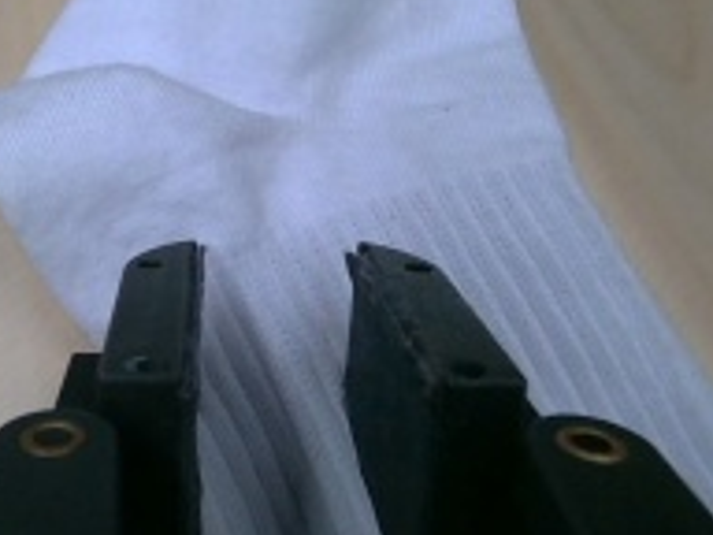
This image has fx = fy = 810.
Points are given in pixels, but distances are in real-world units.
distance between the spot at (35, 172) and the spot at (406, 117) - 5.3 centimetres
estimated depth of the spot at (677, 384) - 10.7 centimetres
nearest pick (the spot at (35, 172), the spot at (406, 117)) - the spot at (35, 172)
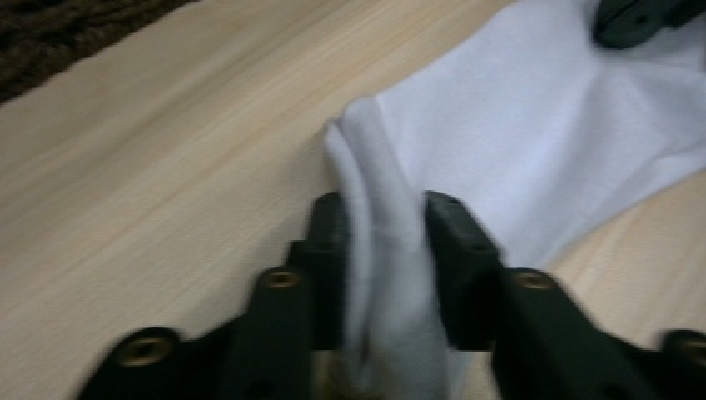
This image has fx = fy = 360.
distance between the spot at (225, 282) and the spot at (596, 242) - 12.1 centimetres
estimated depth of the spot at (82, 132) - 12.3 centimetres
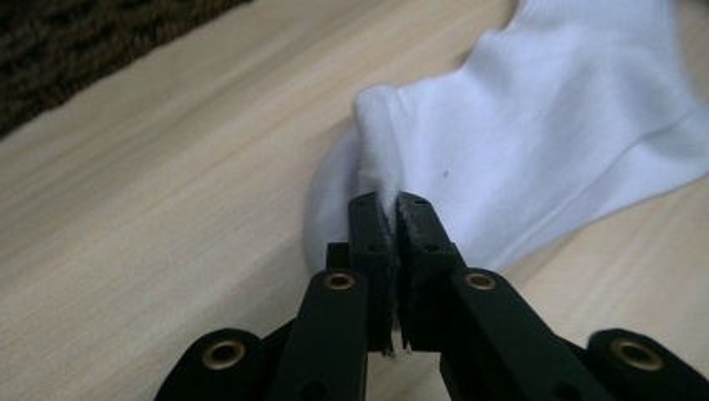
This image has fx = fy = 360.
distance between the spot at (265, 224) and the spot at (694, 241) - 17.3 centimetres
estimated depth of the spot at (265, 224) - 13.7 centimetres
